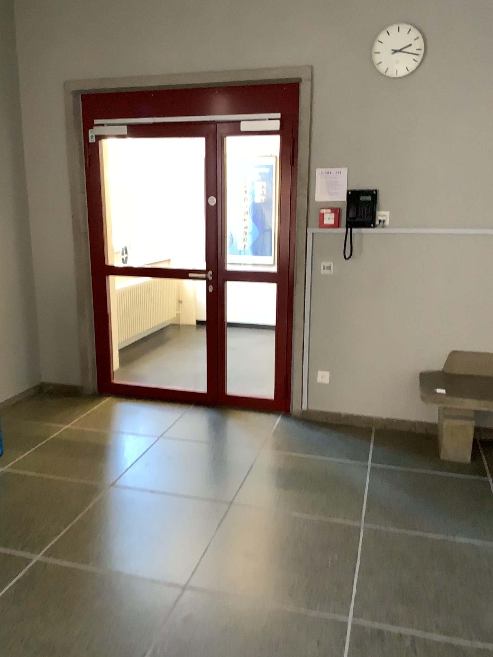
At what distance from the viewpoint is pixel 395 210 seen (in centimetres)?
365

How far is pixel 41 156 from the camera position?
14.0ft

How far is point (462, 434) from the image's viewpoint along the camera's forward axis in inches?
132

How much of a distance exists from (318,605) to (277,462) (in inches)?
49.2

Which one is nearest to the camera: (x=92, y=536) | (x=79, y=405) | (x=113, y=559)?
(x=113, y=559)

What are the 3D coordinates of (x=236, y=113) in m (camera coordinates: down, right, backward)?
(-1.47, -0.06, -3.85)

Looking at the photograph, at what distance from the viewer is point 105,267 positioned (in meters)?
4.37

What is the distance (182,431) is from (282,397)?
828 mm

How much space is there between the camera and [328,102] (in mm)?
3637

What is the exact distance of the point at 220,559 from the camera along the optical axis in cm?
248

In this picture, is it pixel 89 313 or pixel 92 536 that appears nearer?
pixel 92 536

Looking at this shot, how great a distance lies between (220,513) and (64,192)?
2817 mm

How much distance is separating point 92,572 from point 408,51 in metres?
3.43

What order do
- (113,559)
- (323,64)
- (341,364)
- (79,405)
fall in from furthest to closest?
(79,405)
(341,364)
(323,64)
(113,559)

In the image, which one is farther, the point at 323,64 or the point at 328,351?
the point at 328,351

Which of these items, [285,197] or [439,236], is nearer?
[439,236]

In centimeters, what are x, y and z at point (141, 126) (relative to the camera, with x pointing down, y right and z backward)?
(-143, -76, -400)

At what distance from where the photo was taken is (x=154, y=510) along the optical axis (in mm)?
2865

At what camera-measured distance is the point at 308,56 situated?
3611 mm

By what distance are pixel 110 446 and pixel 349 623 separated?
2.01m

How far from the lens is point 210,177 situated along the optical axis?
3.99 m

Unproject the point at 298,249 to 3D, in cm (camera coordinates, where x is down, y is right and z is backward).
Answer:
(-52, 37, -390)

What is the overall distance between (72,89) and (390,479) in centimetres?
352
